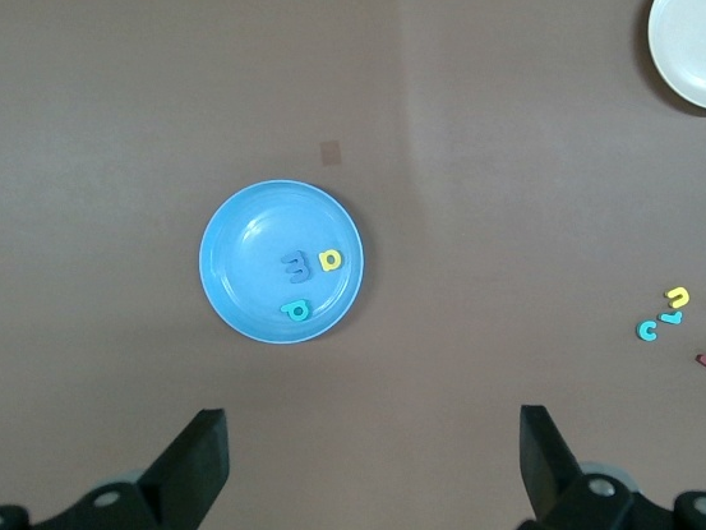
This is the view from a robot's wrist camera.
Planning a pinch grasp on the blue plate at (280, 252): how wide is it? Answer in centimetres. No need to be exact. Around 20 centimetres.
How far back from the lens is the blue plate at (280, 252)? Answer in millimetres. Around 616 millimetres.
